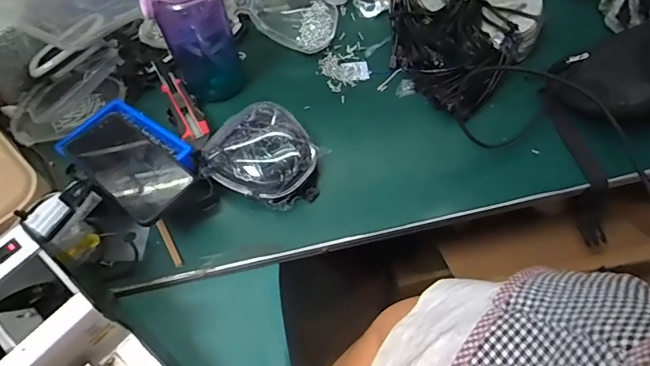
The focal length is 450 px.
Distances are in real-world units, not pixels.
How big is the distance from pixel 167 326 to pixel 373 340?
0.233 m

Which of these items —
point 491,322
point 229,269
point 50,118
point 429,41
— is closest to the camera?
point 491,322

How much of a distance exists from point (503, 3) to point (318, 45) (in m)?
0.291

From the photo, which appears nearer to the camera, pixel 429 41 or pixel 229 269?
pixel 229 269

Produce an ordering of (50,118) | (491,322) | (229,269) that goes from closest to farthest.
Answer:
(491,322) → (229,269) → (50,118)

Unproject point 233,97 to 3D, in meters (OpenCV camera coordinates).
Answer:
(-0.142, -0.134, 0.700)

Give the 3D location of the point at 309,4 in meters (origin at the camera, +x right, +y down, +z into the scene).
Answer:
(-0.027, -0.306, 0.758)

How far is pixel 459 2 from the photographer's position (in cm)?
69.3

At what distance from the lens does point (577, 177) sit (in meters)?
0.579

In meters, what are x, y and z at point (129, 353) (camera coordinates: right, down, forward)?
(-0.173, 0.149, 0.414)

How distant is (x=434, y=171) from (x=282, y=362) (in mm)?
295

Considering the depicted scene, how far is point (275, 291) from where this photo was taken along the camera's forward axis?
1.674 feet

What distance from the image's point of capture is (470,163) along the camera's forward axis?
0.581 metres

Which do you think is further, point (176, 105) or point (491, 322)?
point (176, 105)

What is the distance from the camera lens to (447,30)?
0.655 metres

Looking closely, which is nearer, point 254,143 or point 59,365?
point 59,365

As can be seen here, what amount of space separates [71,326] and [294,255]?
0.239 m

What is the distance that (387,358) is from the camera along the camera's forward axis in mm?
345

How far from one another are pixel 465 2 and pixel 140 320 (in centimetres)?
62.5

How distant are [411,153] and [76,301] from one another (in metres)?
0.413

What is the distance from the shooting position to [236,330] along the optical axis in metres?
0.494

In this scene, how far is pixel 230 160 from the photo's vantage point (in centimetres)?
55.3

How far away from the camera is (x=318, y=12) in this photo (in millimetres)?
741
